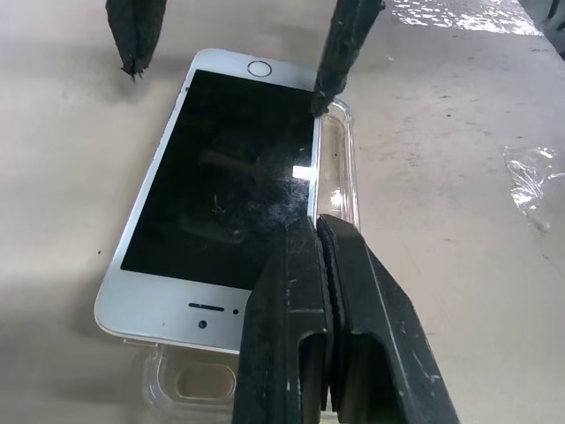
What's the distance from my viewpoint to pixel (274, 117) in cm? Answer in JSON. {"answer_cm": 13.5}
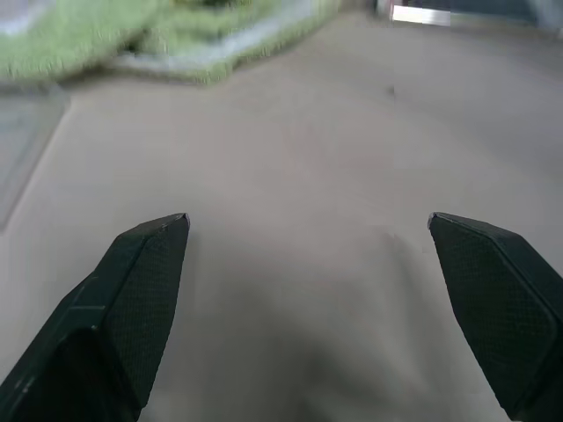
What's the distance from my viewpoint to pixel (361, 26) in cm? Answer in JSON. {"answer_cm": 23.9}
